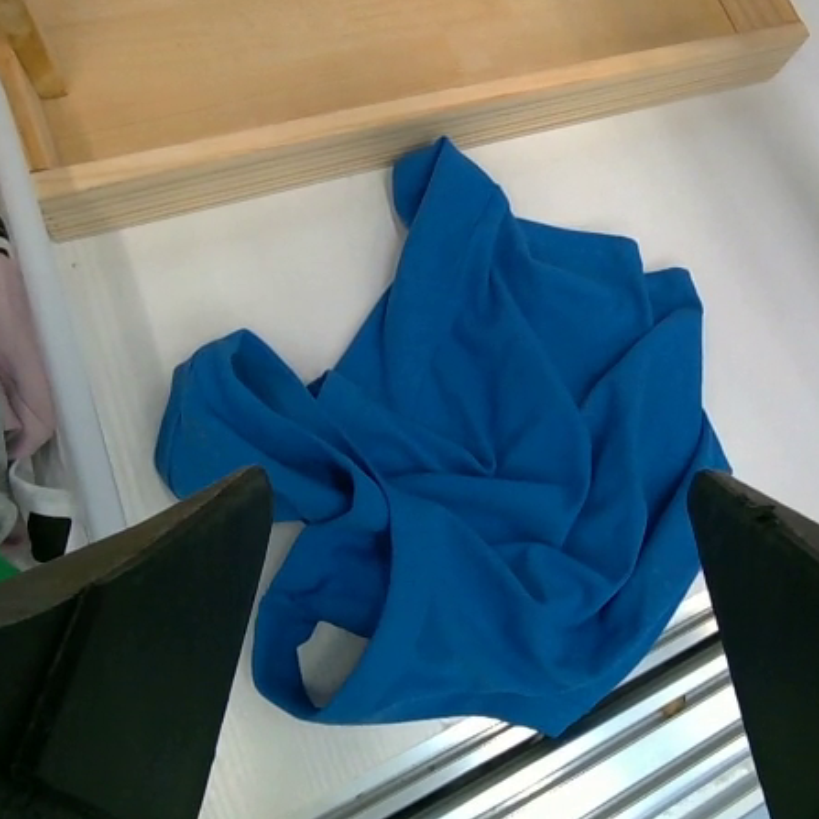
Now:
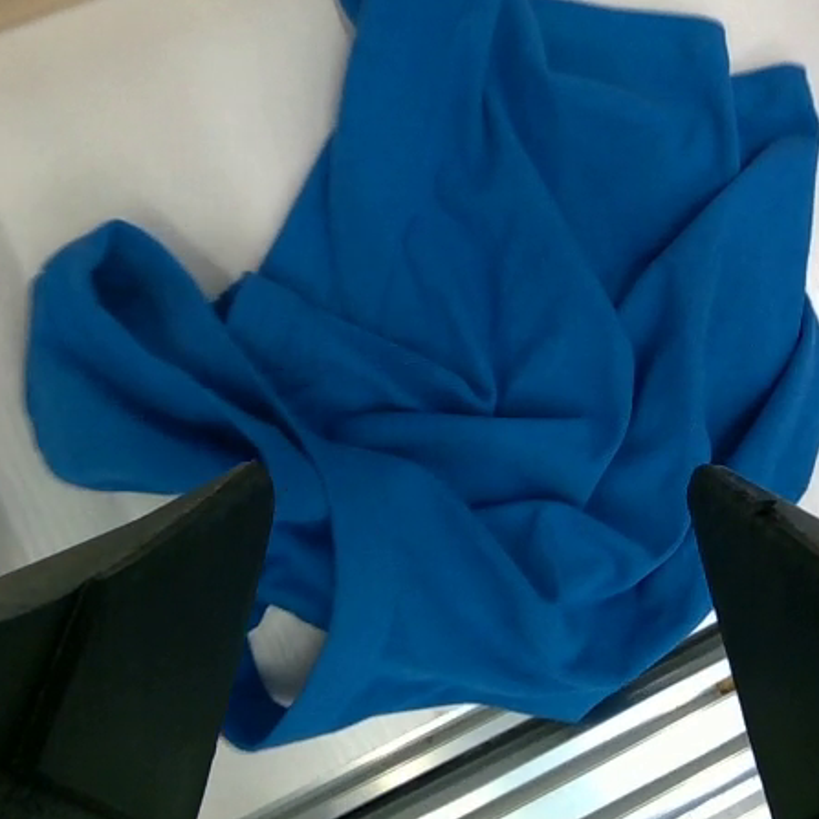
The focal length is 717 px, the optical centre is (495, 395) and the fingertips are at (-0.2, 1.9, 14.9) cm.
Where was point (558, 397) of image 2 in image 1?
[539, 469]
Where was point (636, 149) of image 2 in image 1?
[587, 309]
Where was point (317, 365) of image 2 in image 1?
[374, 436]
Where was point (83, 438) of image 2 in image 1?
[212, 470]
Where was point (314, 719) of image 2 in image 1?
[355, 703]
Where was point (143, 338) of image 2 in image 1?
[265, 401]
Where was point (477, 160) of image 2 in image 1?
[484, 309]
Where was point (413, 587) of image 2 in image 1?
[443, 591]
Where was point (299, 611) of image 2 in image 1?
[350, 618]
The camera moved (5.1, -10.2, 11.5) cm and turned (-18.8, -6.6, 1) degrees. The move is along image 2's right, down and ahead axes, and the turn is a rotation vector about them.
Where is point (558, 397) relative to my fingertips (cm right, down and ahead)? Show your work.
In image 1: (539, 469)
Lens distortion: small
Corrected for the turn = (539, 469) rotated by (18.8, 6.6, -1) degrees = (625, 228)
Parallax in y = 228 - 397 = -169 px
Pixels from centre = 228 - 395 = -167 px
Depth = (focal length * move down - pixels from centre * move ahead) / parallax = (717 * (-10.2) - (-167) * 11.5) / (-169) = (-7313.4 - (-1920.5)) / (-169) = -5392.9 / (-169) = 31.9 cm
Right of the camera = (x - centre x) * depth / focal length = (558 - 495) * 31.9 / 717 = 2.8 cm
Down from the camera = (y - centre y) * depth / focal length = (397 - 395) * 31.9 / 717 = 0.1 cm
From the fingertips = (right, down, depth) - fingertips = (2.8, 0.1, 31.9) - (-0.2, 1.9, 14.9) = (3.0, -1.8, 17.0) cm
Between the fingers? no
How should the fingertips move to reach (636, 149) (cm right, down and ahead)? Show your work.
In image 1: (587, 309)
Lens distortion: small
Corrected for the turn = (587, 309) rotated by (18.8, 6.6, -1) degrees = (684, 43)
Parallax in y = 43 - 149 = -106 px
Pixels from centre = 43 - 395 = -352 px
Depth = (focal length * move down - pixels from centre * move ahead) / parallax = (717 * (-10.2) - (-352) * 11.5) / (-106) = (-7313.4 - (-4048)) / (-106) = -3265.4 / (-106) = 30.8 cm
Right of the camera = (x - centre x) * depth / focal length = (636 - 495) * 30.8 / 717 = 6.1 cm
Down from the camera = (y - centre y) * depth / focal length = (149 - 395) * 30.8 / 717 = -10.6 cm
From the fingertips = (right, down, depth) - fingertips = (6.1, -10.6, 30.8) - (-0.2, 1.9, 14.9) = (6.3, -12.5, 15.9) cm
Between the fingers? no
